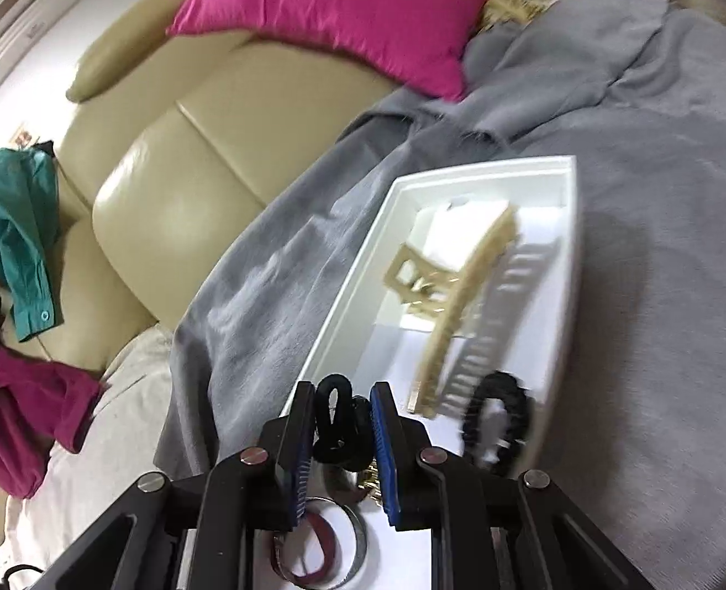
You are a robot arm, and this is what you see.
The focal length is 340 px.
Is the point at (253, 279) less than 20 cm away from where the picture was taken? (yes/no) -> no
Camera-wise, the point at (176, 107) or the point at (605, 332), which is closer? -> point at (605, 332)
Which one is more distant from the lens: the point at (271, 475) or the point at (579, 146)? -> point at (579, 146)
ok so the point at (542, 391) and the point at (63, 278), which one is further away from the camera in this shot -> point at (63, 278)
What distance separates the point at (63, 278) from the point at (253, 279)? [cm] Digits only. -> 43.2
